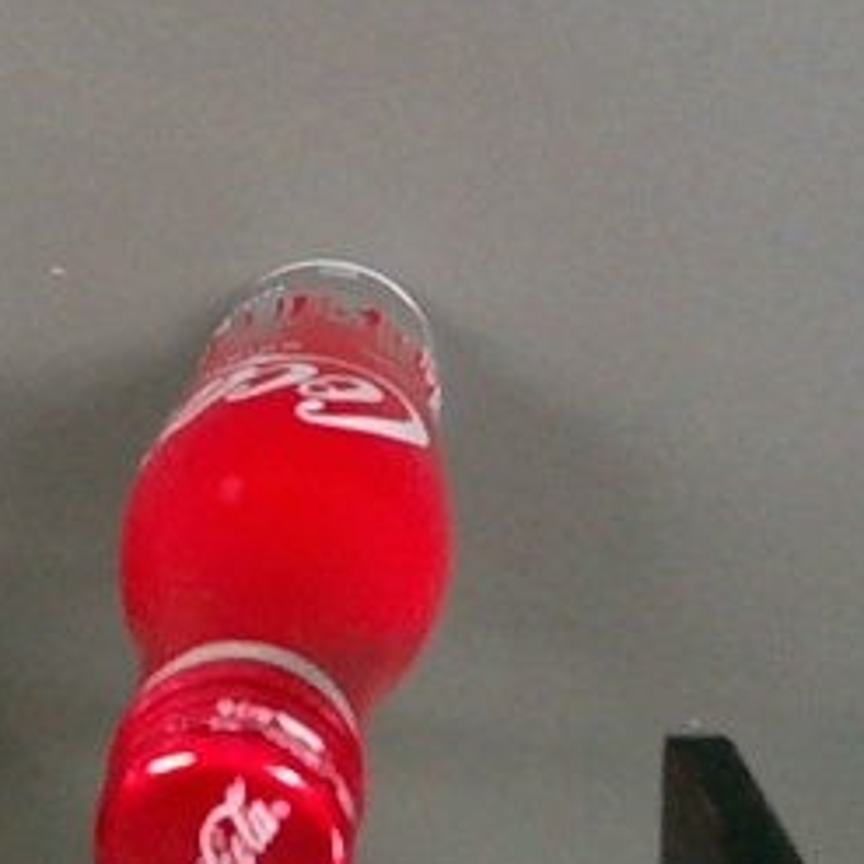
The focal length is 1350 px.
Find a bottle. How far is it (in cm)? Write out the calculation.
Pixel: (292, 508)
Endpoints: (124, 598), (430, 626)
Size in the image = sqrt((430 - 124)**2 + (626 - 598)**2) = 307 px
Physical size ~ 4.6 cm
Depth = focal length * physical size / size in the image = 1350 * 4.6 / 307 = 20.2 cm
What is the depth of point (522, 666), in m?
0.343
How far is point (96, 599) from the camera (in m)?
0.342
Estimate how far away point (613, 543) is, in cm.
33.4
